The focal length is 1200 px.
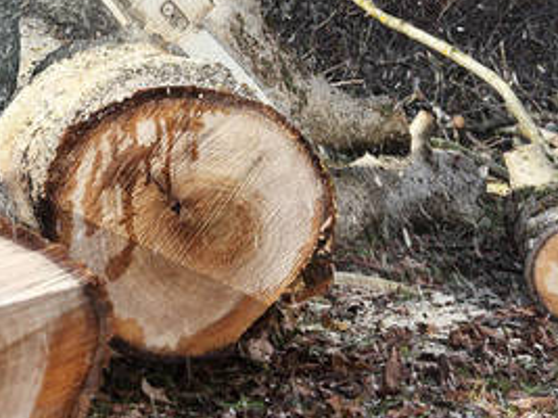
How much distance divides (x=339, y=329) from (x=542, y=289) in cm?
74

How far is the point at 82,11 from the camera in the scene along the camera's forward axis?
322 centimetres

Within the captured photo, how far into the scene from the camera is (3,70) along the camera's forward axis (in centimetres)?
329

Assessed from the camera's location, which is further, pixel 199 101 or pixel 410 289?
pixel 410 289

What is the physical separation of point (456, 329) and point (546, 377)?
346 millimetres

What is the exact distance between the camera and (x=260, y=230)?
265 centimetres

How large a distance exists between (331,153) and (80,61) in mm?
2174

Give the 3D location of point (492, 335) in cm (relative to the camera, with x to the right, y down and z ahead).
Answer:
(59, 35, 335)

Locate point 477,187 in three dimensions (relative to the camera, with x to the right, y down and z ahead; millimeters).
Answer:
(738, -82, 4502)

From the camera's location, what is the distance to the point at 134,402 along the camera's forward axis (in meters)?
2.61

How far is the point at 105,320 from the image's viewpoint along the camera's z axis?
1913mm

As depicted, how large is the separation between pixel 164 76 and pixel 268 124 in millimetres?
250

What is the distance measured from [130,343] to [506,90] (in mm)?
2565

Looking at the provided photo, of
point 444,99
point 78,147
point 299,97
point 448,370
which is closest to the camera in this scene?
point 78,147

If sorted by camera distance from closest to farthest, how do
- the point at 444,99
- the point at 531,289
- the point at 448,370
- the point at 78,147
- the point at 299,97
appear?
the point at 78,147, the point at 448,370, the point at 531,289, the point at 299,97, the point at 444,99

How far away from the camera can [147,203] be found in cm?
254

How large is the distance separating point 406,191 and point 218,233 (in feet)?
5.85

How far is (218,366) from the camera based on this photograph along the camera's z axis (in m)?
2.84

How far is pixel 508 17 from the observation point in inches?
294

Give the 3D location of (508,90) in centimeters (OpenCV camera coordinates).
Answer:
(90, -46, 474)

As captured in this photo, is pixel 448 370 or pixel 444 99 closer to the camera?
pixel 448 370

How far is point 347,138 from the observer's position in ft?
16.0

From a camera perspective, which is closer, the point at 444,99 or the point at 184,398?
the point at 184,398
